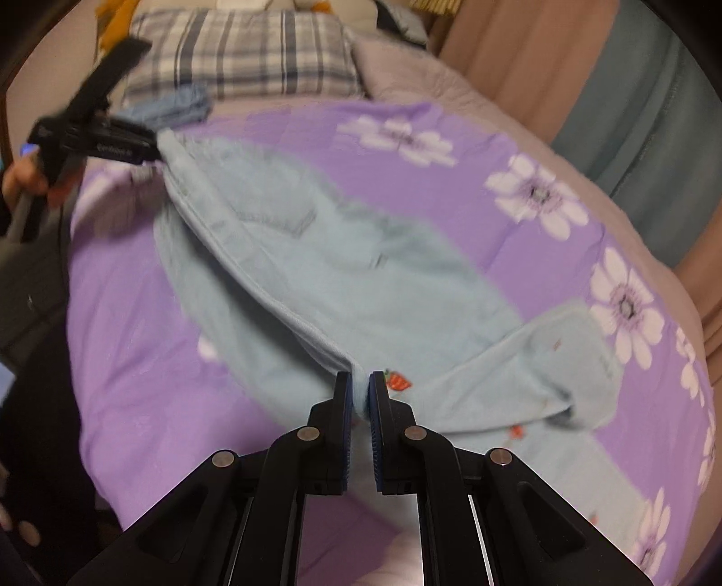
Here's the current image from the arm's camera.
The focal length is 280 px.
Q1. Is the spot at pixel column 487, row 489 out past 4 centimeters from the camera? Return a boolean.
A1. true

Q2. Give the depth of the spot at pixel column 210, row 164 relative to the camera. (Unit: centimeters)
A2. 21.2 centimeters

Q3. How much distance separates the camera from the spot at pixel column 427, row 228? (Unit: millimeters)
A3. 245 millimeters

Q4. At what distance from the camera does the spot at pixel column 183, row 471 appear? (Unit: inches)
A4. 4.3 inches

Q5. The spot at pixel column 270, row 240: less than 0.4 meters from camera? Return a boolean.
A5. true

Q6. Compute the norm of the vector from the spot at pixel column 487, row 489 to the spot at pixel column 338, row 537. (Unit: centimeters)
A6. 10.1 centimeters

